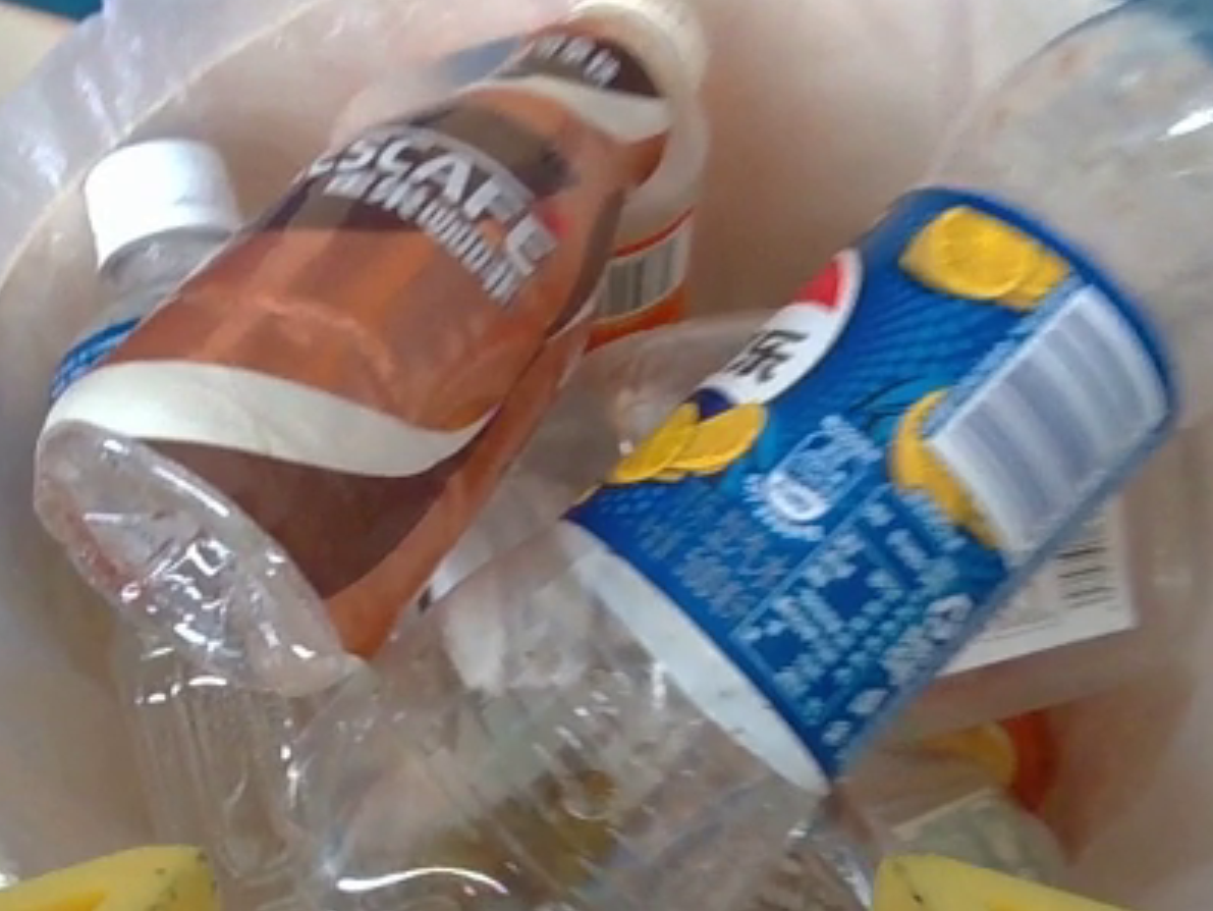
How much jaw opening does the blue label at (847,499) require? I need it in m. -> Side to side, the width of the blue label at (847,499) is about 0.052 metres.
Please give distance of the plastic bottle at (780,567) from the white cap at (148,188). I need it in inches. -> The white cap at (148,188) lies at a distance from the plastic bottle at (780,567) of about 6.5 inches.
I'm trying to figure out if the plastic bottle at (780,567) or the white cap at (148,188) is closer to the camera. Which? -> In the depth comparison of the plastic bottle at (780,567) and the white cap at (148,188), the closer one is the plastic bottle.
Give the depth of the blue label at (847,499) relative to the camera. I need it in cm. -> The blue label at (847,499) has a depth from the camera of 16.2 centimetres.
